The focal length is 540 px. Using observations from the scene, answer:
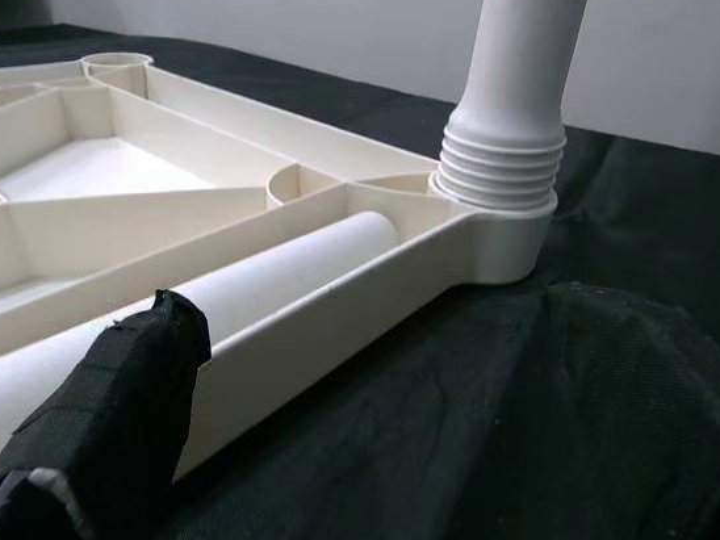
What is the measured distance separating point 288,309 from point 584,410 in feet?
0.251

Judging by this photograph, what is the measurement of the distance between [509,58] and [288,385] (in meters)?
0.136

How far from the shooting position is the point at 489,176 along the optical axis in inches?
8.01

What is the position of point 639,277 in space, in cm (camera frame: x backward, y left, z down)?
(-25.0, -12.8, 0.3)

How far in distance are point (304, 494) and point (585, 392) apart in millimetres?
79

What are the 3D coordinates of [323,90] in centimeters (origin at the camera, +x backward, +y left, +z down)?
(-56.5, 3.7, -19.1)

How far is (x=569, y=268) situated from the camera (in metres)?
0.248

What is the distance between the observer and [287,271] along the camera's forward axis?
0.174 metres

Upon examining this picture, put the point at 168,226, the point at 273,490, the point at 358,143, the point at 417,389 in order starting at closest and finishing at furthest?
the point at 273,490
the point at 417,389
the point at 168,226
the point at 358,143

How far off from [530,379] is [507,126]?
0.299 feet

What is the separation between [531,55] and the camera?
18.9cm

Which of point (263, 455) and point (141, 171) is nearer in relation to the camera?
point (263, 455)

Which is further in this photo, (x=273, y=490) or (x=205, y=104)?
(x=205, y=104)

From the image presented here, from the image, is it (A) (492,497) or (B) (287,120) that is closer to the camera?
(A) (492,497)

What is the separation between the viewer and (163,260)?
0.176 m

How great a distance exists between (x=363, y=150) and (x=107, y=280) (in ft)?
0.490

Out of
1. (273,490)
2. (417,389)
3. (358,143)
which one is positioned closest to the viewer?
(273,490)

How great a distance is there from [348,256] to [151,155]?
19.6 centimetres

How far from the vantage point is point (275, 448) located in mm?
149

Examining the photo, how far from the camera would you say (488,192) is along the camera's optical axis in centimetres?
20.5

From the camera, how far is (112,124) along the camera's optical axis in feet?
1.154

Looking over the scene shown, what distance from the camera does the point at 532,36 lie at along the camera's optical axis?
18.6 cm

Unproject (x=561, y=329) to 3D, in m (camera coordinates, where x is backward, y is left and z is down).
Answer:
(-0.100, -0.037, 0.011)
